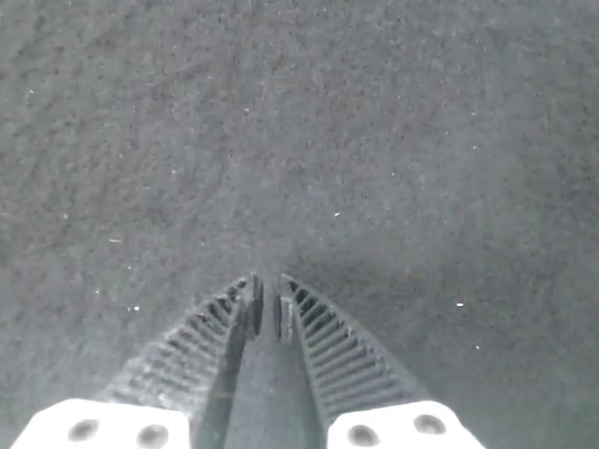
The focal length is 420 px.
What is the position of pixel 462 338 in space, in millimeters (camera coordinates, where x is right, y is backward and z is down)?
(56, -142, 39)

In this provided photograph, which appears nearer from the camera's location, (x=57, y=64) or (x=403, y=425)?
(x=403, y=425)

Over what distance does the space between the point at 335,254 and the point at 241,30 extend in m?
0.091

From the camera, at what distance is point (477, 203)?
156 mm

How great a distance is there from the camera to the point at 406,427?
7.6 centimetres

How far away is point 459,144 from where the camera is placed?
0.159m

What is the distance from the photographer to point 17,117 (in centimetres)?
15.5

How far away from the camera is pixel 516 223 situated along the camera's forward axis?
0.155m

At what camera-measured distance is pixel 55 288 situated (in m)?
0.141

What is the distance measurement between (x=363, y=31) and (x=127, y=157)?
0.099 m

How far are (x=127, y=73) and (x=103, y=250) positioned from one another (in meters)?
0.066

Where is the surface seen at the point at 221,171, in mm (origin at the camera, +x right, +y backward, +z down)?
(-27, -157, -18)

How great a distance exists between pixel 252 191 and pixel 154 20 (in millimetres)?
73

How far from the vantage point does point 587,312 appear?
15.1 cm

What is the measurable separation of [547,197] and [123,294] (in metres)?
0.154

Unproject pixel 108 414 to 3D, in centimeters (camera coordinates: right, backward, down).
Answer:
(-3.3, -7.7, 3.5)

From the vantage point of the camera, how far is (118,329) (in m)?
0.139

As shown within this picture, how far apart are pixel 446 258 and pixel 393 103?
61mm

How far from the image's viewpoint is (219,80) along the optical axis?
0.159 meters

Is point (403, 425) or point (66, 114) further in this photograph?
point (66, 114)
